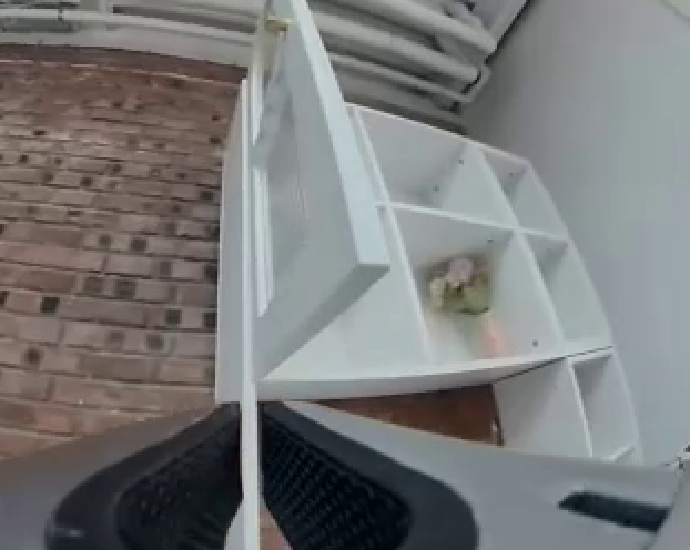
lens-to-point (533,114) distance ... 1.434 m
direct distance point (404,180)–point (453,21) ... 0.843 m
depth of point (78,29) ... 0.860 m
